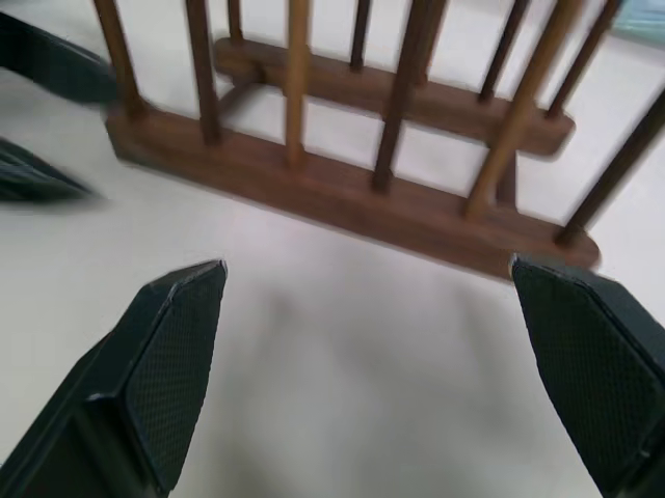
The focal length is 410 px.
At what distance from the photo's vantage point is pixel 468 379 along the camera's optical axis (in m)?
0.124

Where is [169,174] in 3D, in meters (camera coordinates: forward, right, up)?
(0.184, -0.071, 0.033)

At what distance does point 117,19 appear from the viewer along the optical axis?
0.520 feet

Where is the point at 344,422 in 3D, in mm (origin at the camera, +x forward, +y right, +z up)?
(116, 5, -49)

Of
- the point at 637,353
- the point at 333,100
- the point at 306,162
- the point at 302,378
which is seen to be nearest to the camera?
the point at 637,353

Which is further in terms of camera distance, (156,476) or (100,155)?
(100,155)

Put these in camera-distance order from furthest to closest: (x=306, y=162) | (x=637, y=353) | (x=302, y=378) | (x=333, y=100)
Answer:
(x=333, y=100) → (x=306, y=162) → (x=302, y=378) → (x=637, y=353)

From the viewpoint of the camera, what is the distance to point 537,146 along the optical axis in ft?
0.731

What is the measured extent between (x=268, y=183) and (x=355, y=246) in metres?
0.044

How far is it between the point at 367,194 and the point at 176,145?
84mm

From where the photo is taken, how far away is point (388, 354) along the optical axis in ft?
0.432

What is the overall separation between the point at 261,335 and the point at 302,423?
0.030 meters

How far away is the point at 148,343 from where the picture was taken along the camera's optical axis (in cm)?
6.4

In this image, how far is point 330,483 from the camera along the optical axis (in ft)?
0.344

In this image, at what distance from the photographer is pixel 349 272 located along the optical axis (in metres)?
0.155

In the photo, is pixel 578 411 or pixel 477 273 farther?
pixel 477 273

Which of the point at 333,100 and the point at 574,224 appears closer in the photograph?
the point at 574,224

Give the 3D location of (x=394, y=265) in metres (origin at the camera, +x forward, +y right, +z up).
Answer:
(0.159, 0.026, -0.006)

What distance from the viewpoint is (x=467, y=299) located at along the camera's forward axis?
0.150 m

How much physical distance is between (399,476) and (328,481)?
0.019 metres

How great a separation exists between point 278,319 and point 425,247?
0.210 feet

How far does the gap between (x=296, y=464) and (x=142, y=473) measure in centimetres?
5.2

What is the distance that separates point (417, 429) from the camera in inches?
4.52
